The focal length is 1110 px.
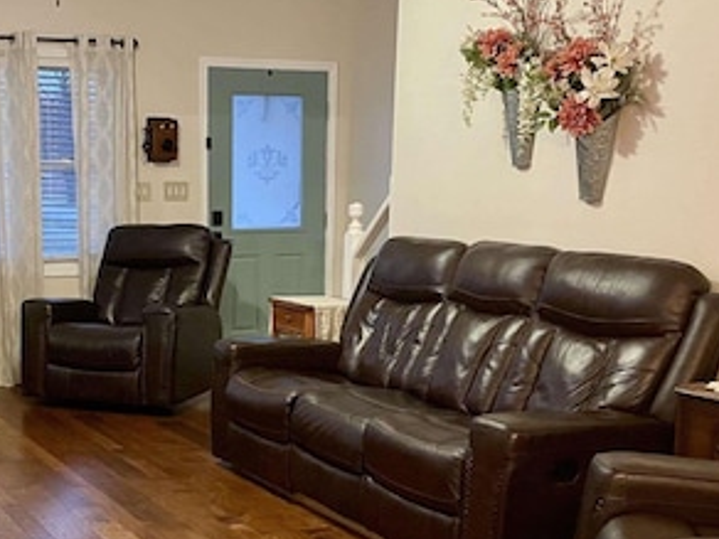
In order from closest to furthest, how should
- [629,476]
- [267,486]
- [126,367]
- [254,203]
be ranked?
[629,476] → [267,486] → [126,367] → [254,203]

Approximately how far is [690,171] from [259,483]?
2.05 meters

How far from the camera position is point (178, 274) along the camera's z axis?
6.46 meters

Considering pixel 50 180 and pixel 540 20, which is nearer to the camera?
pixel 540 20

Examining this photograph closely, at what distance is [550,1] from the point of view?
4.70m

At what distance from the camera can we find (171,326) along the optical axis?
234 inches

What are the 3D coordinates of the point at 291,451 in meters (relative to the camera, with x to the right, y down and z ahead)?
(-0.27, 0.72, 4.37)

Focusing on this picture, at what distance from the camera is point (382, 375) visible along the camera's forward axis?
4.73 metres

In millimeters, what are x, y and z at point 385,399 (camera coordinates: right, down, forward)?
(98, 509, 4365)

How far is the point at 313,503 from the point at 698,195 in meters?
1.79

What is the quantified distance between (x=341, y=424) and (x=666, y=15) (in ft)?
6.03

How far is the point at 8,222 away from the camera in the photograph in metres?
6.66

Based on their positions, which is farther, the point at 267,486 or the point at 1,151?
the point at 1,151

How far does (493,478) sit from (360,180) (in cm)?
472

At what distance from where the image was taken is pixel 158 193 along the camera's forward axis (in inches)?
288

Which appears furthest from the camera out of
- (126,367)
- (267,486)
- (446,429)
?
(126,367)

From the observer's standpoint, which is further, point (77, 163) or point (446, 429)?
point (77, 163)

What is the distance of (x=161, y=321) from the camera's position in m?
5.94

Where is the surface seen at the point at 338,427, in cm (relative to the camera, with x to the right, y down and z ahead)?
(-8, 58, 407)

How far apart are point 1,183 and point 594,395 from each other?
13.7 ft

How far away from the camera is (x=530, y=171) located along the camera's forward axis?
481 cm

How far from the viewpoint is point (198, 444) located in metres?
5.36

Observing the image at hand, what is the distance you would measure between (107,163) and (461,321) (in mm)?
3319
